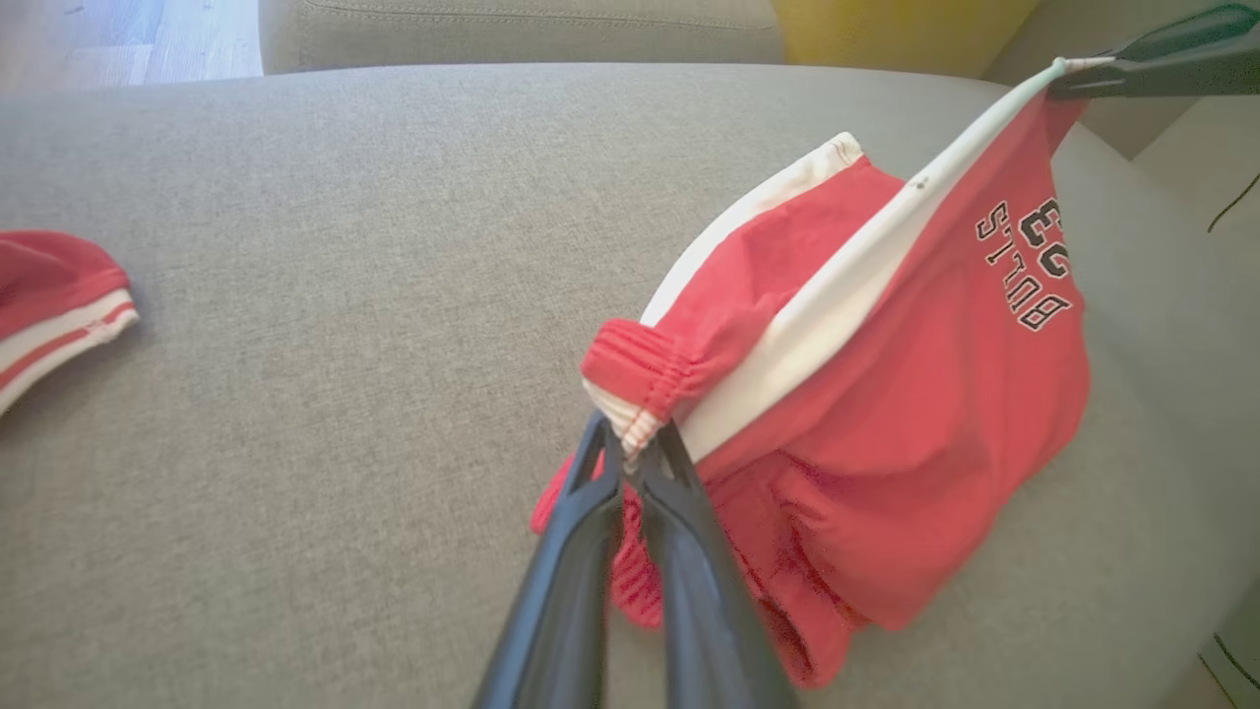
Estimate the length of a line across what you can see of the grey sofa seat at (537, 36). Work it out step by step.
Actual size ≈ 55.8 cm
Endpoints: (260, 36), (778, 36)
Apparent size = 778 − 260 = 518 px
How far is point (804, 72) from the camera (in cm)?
39.6
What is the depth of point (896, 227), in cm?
14.0
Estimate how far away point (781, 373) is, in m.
0.12
